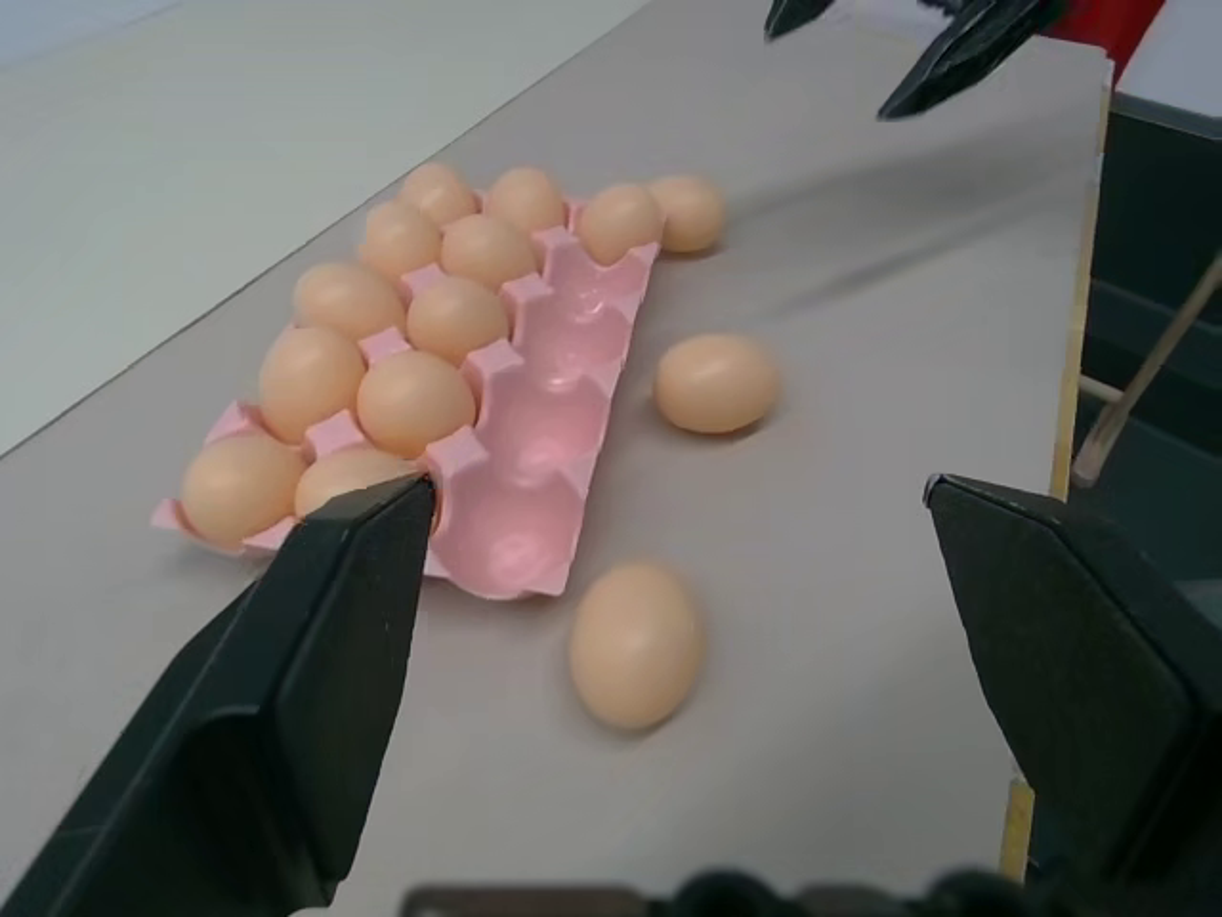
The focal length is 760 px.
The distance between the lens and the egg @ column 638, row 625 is 21 cm.
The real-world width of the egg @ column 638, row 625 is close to 4 cm.
